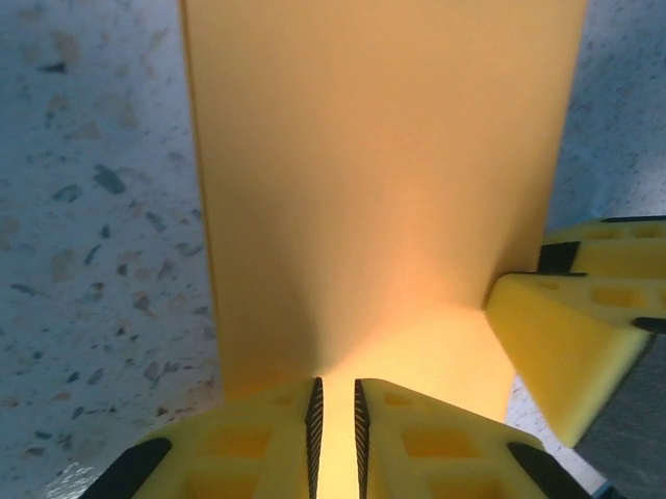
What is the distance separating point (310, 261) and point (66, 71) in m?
0.053

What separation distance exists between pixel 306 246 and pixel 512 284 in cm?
6.1

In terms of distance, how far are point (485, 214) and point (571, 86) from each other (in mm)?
50

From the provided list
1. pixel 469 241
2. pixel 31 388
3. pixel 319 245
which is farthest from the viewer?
pixel 469 241

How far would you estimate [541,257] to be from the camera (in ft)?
0.420

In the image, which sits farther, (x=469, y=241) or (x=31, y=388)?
(x=469, y=241)

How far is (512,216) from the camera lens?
11.8 cm

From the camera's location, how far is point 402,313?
108 mm

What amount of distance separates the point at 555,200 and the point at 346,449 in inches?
4.14

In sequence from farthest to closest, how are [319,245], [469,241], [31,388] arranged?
[469,241] > [319,245] > [31,388]

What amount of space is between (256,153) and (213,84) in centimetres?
1.3

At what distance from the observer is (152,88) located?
61 millimetres

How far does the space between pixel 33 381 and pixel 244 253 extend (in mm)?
39

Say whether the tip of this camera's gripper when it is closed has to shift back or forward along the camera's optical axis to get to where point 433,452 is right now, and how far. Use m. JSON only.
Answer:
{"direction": "back", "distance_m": 0.024}

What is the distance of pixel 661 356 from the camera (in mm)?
78

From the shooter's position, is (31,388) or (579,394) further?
(579,394)

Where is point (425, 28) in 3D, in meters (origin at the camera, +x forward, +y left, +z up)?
(0.083, -0.019, 0.045)

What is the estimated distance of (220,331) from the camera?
0.263ft

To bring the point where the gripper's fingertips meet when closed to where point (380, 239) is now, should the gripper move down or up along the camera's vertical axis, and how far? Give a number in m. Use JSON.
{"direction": "up", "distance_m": 0.036}

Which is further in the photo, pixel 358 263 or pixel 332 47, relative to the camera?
pixel 358 263

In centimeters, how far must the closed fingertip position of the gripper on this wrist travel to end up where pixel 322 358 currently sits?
1.0

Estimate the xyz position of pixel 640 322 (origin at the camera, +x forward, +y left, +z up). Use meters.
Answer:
(0.081, -0.062, -0.015)

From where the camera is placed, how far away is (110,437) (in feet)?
0.245

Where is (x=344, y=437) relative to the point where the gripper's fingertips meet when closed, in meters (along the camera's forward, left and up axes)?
(0.019, -0.002, -0.018)

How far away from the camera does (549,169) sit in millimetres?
122

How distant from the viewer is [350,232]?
0.090 m

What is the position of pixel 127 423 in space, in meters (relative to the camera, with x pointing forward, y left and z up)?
(0.076, 0.039, -0.033)
